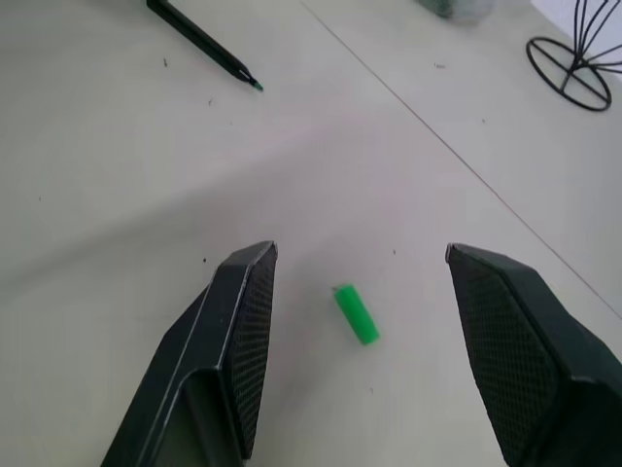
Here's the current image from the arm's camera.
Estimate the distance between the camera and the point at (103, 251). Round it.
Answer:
about 18 centimetres
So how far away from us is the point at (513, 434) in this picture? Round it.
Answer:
about 7 centimetres
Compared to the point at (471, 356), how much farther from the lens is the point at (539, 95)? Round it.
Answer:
about 35 centimetres
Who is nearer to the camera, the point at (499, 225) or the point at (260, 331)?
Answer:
the point at (260, 331)
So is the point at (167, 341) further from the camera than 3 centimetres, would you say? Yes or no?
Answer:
yes
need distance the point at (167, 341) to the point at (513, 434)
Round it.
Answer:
about 6 centimetres
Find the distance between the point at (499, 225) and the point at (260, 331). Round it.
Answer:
about 28 centimetres
